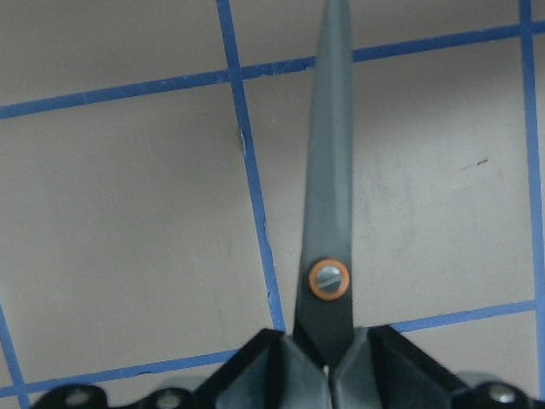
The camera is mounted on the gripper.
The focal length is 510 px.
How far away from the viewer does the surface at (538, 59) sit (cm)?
41.9 centimetres
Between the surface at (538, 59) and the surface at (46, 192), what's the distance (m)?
0.425 metres
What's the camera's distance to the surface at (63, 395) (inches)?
3.9 inches
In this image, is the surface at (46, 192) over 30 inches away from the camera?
no
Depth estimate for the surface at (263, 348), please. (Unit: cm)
12.2 centimetres
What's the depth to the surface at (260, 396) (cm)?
12.0 centimetres
